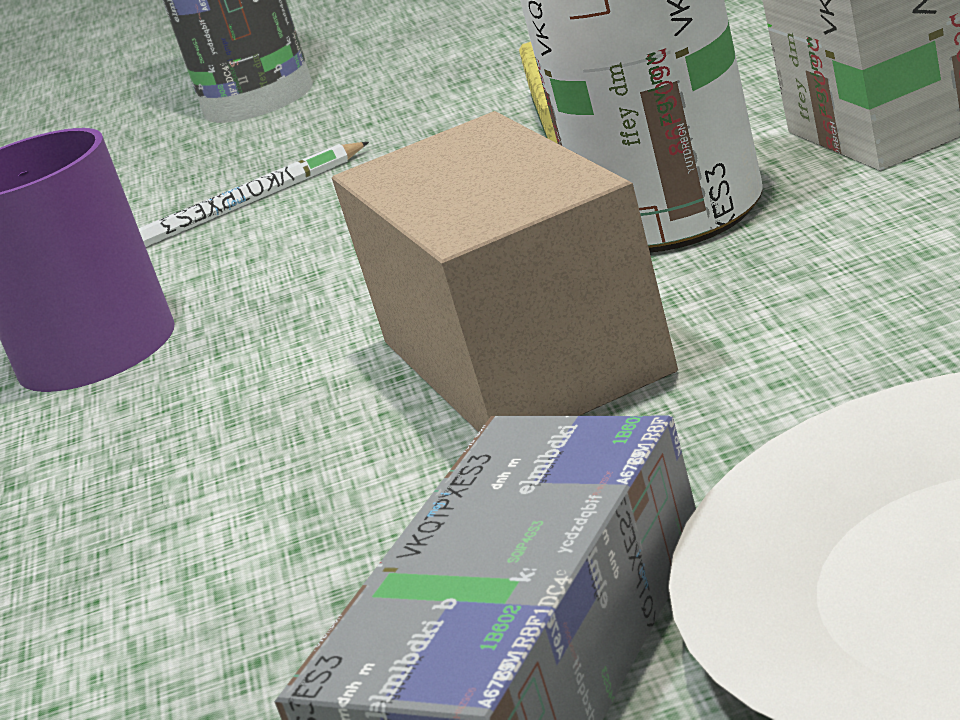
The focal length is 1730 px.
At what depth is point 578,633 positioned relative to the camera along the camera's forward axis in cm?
41.6

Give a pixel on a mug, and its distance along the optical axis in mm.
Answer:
(73, 265), 677 mm

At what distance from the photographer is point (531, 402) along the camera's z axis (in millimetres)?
557

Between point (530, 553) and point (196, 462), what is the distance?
0.705ft

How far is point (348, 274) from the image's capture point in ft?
2.38

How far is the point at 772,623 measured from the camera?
1.403 ft

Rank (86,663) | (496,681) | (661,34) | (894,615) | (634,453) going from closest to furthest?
(496,681)
(894,615)
(634,453)
(86,663)
(661,34)

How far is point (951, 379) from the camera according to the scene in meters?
0.49

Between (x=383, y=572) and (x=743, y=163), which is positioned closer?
(x=383, y=572)

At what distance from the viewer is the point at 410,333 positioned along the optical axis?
60.9 centimetres

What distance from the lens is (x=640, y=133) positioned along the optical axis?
0.64 meters

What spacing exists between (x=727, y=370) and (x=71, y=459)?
9.65 inches

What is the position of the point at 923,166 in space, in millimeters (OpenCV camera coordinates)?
(171, -75, 668)

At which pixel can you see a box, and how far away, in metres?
[508,271], 0.538 metres

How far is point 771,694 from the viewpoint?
1.301 ft

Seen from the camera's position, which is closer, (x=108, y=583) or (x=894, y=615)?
(x=894, y=615)

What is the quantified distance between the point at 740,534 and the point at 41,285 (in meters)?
0.33

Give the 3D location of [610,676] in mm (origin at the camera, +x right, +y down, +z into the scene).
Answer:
(33, 79, 432)

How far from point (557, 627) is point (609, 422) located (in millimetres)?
84
